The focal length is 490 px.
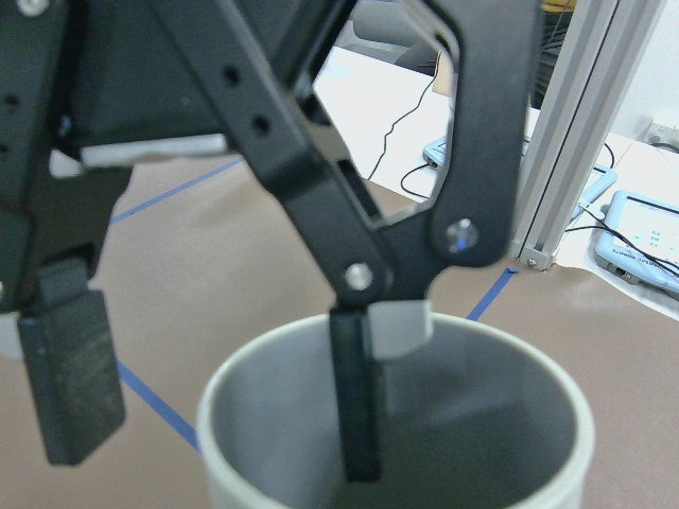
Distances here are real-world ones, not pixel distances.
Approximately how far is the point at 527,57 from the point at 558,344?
17.74 inches

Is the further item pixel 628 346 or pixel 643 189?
pixel 643 189

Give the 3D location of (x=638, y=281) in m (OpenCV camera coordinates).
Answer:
(0.422, 0.041, 0.695)

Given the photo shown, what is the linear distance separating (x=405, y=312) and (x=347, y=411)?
25 millimetres

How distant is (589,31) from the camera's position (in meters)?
0.409

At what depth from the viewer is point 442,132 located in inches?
41.44

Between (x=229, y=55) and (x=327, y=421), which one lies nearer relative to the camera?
(x=229, y=55)

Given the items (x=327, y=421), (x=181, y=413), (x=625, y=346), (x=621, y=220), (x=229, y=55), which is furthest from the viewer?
(x=621, y=220)

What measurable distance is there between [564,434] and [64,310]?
4.57 inches

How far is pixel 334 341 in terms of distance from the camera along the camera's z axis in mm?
98

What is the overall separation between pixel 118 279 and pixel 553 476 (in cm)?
47.9

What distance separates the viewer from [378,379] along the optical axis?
10.1 cm

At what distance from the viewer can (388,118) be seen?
109.2cm

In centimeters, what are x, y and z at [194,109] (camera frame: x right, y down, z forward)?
(-2.6, -2.6, 8.8)

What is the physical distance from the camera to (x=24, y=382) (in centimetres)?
40.4

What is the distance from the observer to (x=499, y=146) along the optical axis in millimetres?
82

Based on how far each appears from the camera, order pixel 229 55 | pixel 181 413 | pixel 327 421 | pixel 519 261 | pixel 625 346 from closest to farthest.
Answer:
1. pixel 229 55
2. pixel 327 421
3. pixel 181 413
4. pixel 625 346
5. pixel 519 261

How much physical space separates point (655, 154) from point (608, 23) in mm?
777

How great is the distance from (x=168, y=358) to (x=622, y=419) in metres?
0.392

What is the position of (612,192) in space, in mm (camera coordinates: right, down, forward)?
(477, -106, 859)

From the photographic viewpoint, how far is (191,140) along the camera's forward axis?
0.091m

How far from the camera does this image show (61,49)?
0.085 meters

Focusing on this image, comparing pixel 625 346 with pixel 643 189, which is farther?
pixel 643 189
